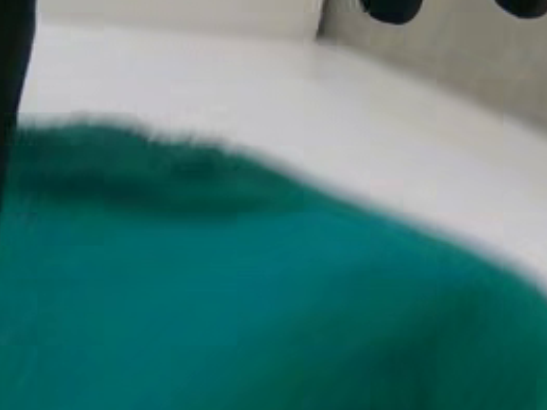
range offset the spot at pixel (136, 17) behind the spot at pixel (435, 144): 15 cm
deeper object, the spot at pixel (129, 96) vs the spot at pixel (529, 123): the spot at pixel (529, 123)
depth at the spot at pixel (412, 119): 68 cm
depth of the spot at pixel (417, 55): 83 cm
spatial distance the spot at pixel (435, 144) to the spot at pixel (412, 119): 6 cm
